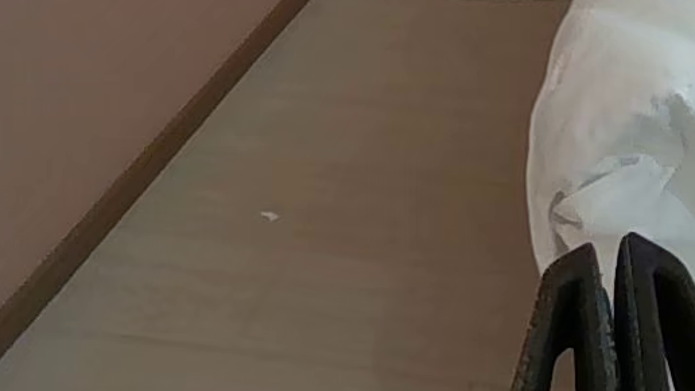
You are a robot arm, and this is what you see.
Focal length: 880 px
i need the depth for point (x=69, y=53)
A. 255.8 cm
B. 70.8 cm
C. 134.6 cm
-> C
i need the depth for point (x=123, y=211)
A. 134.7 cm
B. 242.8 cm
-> A
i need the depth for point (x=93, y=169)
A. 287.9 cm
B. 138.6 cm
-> B
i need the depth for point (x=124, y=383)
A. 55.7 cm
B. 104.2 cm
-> B
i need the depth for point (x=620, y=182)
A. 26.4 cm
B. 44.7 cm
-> B
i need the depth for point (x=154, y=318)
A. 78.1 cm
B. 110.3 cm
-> B
